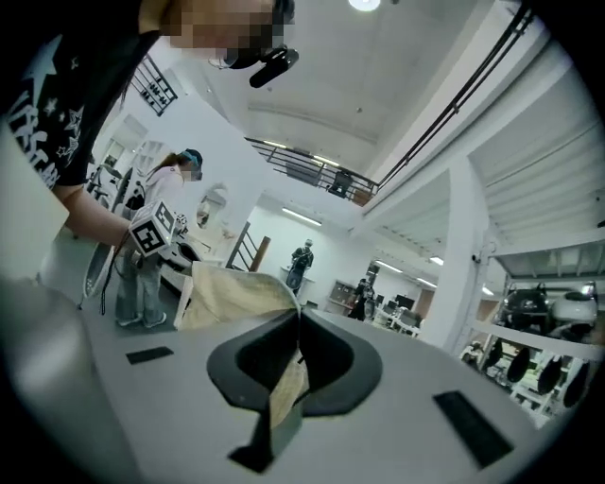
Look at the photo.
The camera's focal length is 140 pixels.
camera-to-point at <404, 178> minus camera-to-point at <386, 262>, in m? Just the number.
-2.99
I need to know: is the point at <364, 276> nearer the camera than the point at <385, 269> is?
Yes
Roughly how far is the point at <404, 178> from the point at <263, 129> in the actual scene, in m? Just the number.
6.51
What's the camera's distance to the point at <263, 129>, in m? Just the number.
5.42
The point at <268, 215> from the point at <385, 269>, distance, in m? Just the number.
4.48
